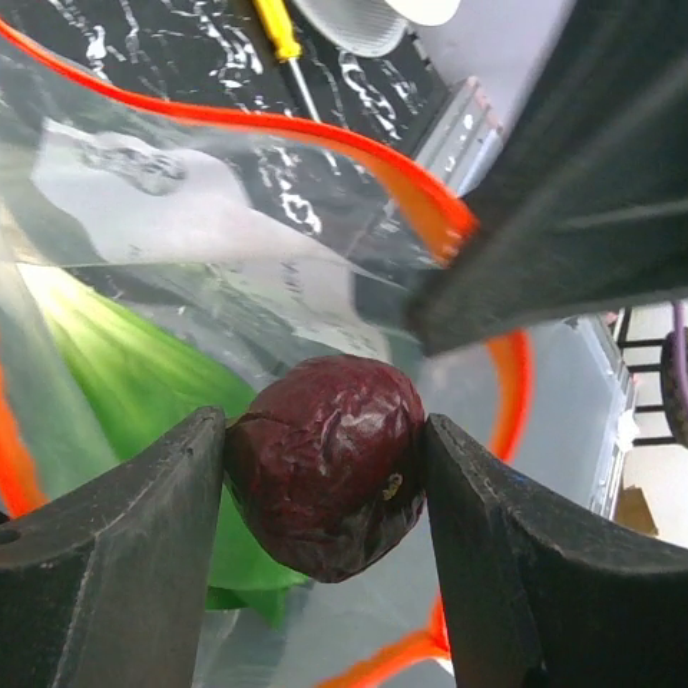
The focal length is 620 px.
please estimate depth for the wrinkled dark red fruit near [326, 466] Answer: It's roughly 127 mm from the lens.
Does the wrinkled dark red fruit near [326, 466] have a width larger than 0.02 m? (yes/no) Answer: Yes
